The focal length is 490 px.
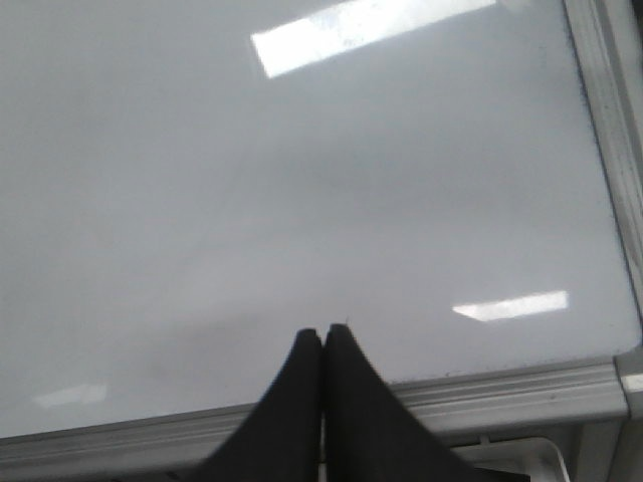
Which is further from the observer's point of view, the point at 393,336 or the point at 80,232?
the point at 80,232

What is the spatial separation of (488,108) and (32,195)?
193 mm

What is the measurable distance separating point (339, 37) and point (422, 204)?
0.075 metres

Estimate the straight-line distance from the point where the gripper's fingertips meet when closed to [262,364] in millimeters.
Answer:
82

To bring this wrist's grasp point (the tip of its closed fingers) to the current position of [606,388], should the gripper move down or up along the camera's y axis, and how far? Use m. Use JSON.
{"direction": "down", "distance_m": 0.021}

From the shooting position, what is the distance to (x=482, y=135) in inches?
7.22

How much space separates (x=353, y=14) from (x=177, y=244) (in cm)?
11.7

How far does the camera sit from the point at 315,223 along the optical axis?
194 mm

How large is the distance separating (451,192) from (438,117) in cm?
2.9

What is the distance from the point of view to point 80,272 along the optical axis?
211 millimetres

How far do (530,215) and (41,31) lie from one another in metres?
0.219

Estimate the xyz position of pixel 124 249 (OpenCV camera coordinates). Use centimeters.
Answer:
(-8.5, 0.8, 20.9)

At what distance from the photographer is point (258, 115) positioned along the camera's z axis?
201mm

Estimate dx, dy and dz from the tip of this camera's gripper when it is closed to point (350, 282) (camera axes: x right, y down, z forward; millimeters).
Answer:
(9, -12, 73)

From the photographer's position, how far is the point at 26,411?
0.209 meters

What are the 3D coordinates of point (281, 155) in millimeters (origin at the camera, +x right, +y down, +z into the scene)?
(-18, -31, 199)

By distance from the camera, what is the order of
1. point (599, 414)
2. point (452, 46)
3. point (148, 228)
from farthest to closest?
point (148, 228) > point (452, 46) > point (599, 414)

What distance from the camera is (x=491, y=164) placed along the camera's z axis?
0.182m

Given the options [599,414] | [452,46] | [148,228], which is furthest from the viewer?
[148,228]

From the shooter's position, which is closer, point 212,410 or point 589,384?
point 589,384

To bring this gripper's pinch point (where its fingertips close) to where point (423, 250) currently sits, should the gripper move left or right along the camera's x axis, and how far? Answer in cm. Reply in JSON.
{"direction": "right", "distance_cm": 3.6}

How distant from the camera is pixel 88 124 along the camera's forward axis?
0.699 ft

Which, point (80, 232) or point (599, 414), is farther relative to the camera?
point (80, 232)

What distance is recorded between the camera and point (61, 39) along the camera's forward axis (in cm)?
21.6

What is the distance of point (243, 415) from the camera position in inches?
7.47

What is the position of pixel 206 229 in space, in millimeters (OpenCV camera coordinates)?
(-49, 0, 203)

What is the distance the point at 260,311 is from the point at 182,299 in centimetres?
3.4
